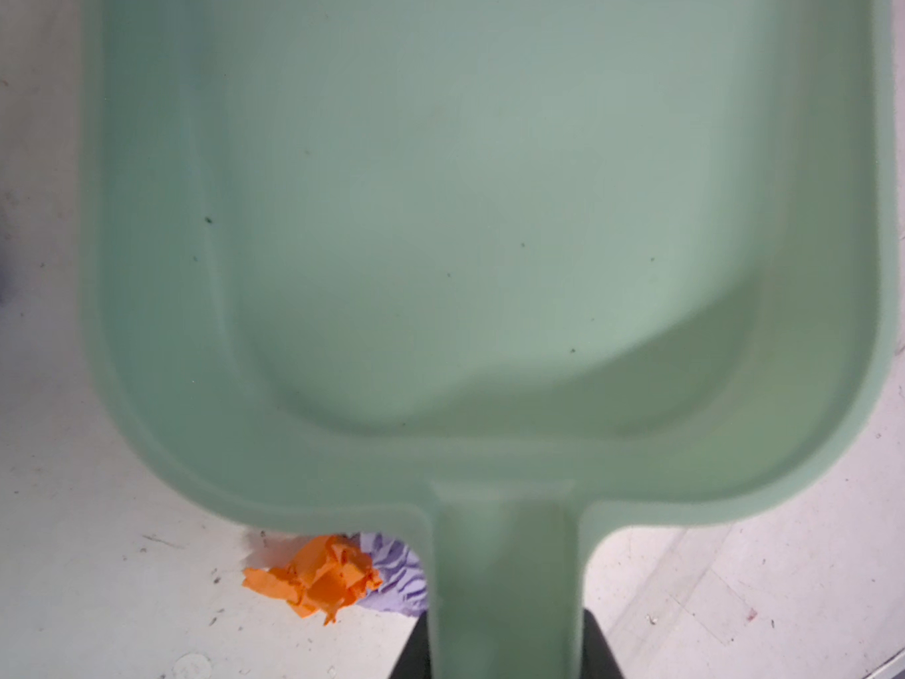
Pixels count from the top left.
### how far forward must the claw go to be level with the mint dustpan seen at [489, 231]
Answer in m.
That'd be 0.042m.

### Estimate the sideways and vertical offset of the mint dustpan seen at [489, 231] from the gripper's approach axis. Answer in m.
Go 0.003m to the left and 0.071m up.

